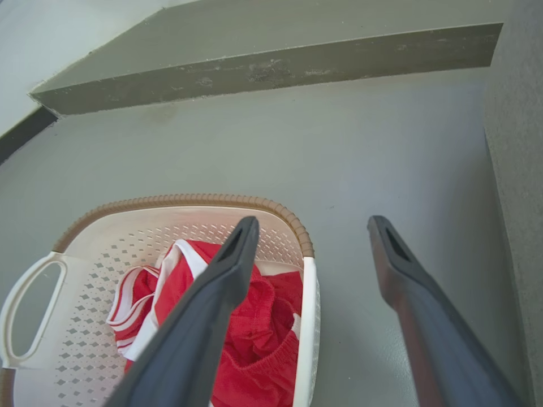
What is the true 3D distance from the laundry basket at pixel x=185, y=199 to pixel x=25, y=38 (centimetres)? 63.5 cm
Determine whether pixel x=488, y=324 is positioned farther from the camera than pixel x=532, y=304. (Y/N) Y
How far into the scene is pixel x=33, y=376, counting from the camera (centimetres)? 27.8 cm
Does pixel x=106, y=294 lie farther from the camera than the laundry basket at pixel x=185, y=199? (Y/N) Y
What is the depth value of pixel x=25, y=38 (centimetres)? 61.1 cm
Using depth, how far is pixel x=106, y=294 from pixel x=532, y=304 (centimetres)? 42.9 cm
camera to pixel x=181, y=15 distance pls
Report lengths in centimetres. 65.6 cm
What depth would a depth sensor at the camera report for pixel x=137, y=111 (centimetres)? 65.3 cm
